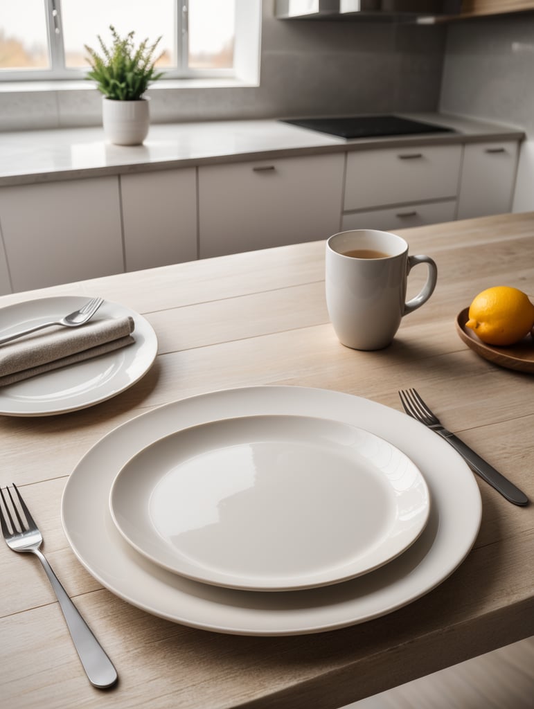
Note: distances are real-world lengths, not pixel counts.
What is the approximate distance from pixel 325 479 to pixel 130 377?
0.29 metres

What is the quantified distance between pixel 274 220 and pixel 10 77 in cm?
126

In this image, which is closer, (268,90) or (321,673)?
(321,673)

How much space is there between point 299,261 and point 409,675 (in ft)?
2.67

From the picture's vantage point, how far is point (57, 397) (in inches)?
29.0

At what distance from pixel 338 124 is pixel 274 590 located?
264 cm

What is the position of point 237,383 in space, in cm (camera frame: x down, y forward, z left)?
(4, 79, 4)

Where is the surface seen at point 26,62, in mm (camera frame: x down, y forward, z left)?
(-1196, 2678, 985)

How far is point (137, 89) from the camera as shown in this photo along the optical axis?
224 centimetres

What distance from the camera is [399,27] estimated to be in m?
3.12

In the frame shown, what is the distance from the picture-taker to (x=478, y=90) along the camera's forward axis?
10.2 feet

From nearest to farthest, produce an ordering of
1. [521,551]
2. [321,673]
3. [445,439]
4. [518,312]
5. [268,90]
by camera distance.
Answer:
[321,673] < [521,551] < [445,439] < [518,312] < [268,90]

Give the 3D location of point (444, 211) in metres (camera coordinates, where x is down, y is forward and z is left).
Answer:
(-0.61, 2.80, -0.76)

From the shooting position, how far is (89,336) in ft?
2.64

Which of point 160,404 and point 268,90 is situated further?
point 268,90

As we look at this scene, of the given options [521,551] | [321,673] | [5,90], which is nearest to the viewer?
[321,673]

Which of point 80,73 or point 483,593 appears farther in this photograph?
point 80,73

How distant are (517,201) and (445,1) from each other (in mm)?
898

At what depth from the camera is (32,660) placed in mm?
444

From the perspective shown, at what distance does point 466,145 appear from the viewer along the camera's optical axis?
8.92ft

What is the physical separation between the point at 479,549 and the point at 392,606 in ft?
0.41

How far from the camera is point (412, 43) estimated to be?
3180 millimetres

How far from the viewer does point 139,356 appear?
817mm
